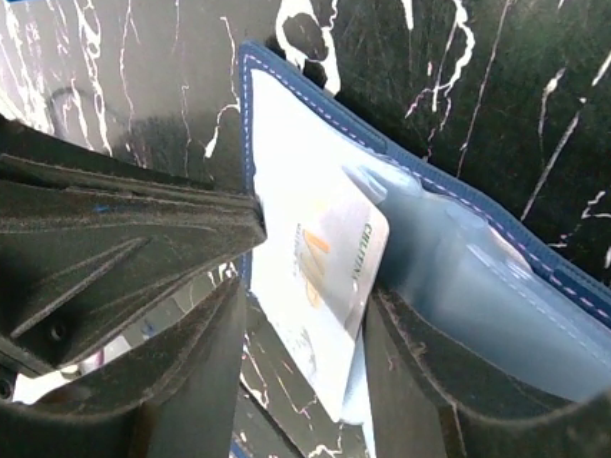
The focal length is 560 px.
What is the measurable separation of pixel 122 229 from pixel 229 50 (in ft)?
0.205

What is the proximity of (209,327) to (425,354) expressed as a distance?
0.132ft

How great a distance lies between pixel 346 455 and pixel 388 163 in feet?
0.440

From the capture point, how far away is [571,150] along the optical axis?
0.096m

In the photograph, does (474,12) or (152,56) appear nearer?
(474,12)

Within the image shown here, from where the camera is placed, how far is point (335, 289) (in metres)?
0.149

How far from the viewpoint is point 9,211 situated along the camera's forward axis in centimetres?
14.0

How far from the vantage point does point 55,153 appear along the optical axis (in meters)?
0.158

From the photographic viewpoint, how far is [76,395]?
72mm

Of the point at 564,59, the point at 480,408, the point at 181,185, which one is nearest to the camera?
the point at 480,408

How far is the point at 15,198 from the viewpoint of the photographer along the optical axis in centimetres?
14.3

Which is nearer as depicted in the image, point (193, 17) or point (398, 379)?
point (398, 379)

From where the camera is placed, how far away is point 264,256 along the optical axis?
179 mm

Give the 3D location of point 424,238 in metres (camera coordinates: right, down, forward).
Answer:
(0.026, 0.002, 0.123)

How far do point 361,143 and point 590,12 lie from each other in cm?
5.7

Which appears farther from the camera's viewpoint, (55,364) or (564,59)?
(55,364)

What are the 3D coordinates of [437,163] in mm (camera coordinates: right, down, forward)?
(28, -14, 121)

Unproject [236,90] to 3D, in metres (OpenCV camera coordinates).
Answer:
(-0.022, -0.043, 0.175)

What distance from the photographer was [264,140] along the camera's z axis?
15.7 centimetres

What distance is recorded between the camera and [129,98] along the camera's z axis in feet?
0.821

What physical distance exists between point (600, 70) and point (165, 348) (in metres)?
0.084

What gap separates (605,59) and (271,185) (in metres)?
0.096

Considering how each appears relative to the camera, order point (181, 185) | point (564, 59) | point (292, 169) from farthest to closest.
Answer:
point (181, 185) → point (292, 169) → point (564, 59)
